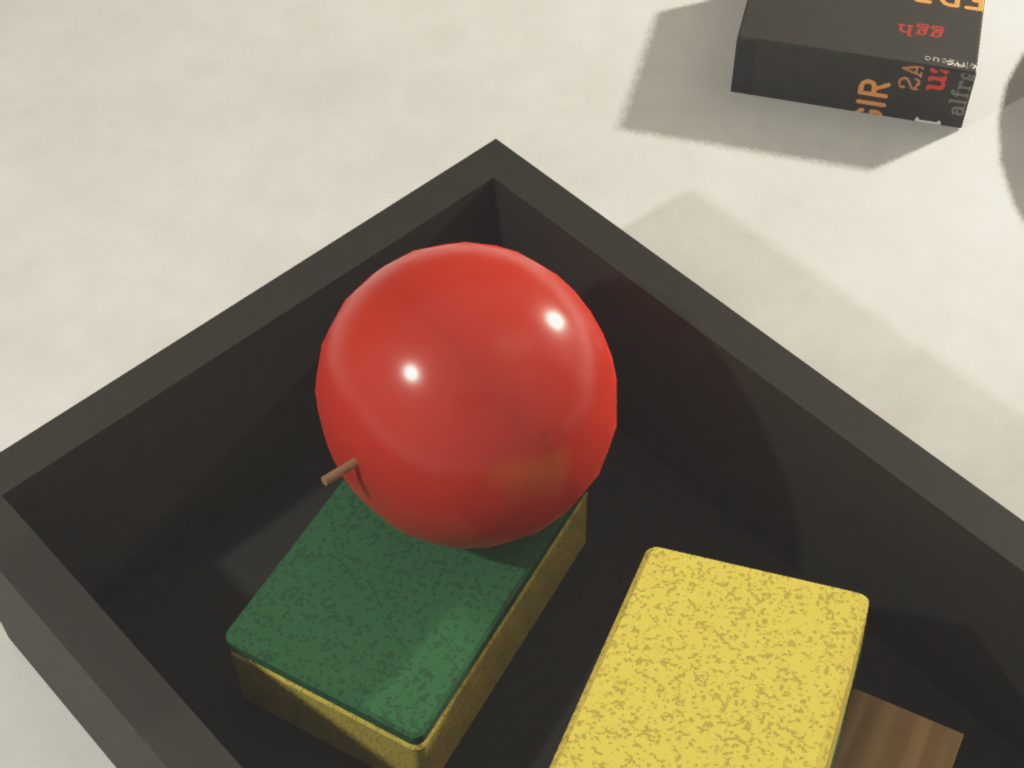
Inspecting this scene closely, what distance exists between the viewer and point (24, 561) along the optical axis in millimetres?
398

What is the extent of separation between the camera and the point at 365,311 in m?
0.40

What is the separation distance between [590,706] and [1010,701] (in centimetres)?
13.4

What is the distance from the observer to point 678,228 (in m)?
0.57

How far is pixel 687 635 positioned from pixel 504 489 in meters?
0.06

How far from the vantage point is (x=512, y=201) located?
484 millimetres

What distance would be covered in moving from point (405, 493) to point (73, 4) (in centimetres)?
36.3

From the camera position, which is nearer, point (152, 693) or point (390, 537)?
point (152, 693)

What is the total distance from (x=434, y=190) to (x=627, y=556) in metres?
0.13

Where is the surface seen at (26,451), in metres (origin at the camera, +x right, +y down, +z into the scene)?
(-0.130, 0.018, 0.420)

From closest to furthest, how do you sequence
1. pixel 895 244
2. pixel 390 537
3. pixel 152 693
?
pixel 152 693 → pixel 390 537 → pixel 895 244

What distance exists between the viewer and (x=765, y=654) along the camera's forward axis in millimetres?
379

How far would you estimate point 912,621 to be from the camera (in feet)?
1.46

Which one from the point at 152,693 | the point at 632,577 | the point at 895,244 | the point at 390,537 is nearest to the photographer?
the point at 152,693

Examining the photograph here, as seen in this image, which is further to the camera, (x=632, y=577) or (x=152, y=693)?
(x=632, y=577)

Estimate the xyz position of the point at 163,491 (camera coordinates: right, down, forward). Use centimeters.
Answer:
(-10.2, 3.2, 46.0)

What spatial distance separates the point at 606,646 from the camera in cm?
38.4

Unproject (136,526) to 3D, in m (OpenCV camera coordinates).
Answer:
(-0.110, 0.042, 0.460)

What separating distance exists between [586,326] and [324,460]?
135 millimetres

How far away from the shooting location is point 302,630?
16.79 inches

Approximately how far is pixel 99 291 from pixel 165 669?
16.0 cm

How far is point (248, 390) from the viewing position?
46.0 centimetres

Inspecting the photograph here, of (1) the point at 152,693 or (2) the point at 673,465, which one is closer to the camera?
(1) the point at 152,693
